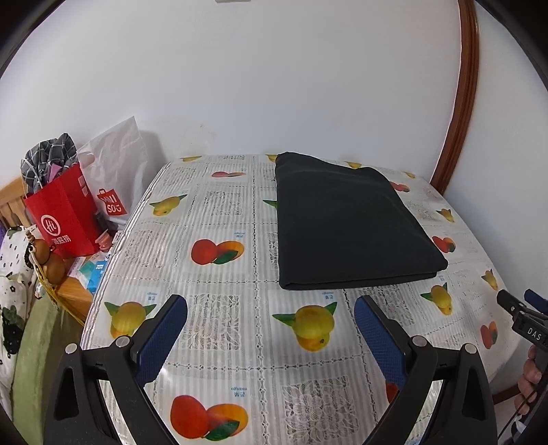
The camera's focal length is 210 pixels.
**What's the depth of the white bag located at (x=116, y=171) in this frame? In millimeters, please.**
429

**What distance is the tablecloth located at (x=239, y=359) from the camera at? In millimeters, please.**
198

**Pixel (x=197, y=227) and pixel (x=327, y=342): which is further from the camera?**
pixel (x=197, y=227)

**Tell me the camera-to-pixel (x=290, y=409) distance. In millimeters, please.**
157

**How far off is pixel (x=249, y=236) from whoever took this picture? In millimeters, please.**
340

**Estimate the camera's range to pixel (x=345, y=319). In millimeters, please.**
240

